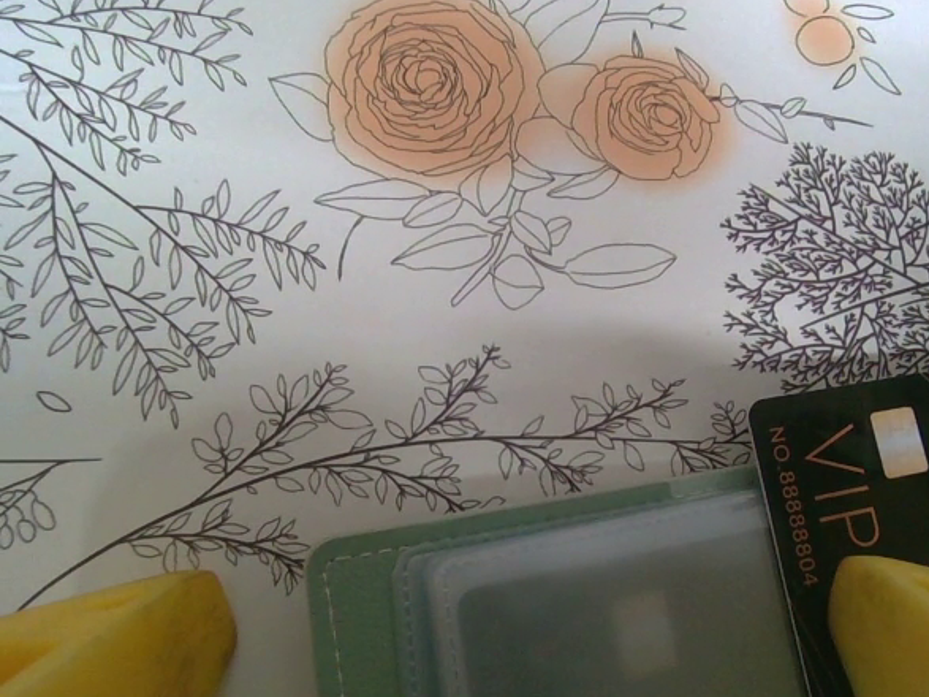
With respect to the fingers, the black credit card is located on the right.
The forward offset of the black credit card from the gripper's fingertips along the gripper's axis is 1 centimeter.
